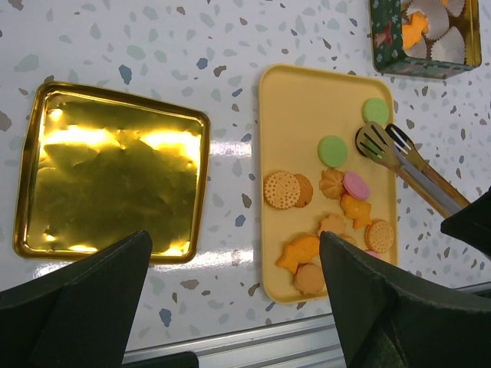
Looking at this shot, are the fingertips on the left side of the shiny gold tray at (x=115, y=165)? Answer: No.
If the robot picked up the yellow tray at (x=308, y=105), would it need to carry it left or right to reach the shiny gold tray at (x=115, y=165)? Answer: Left.
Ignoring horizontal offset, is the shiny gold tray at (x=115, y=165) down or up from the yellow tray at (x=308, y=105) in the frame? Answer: Down.
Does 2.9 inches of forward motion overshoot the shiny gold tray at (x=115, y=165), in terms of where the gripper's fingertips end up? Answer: No.
